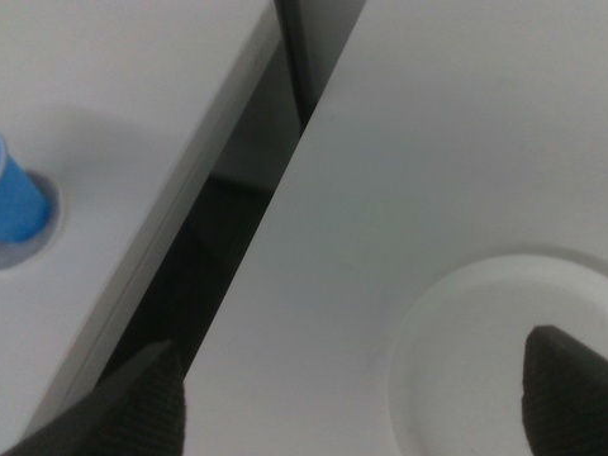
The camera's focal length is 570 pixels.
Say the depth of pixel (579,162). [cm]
around 42.9 centimetres
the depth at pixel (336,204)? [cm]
around 44.1 centimetres
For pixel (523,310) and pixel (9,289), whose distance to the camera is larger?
pixel (9,289)
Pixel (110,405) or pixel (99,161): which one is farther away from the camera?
pixel (99,161)
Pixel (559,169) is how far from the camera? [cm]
around 42.8 centimetres
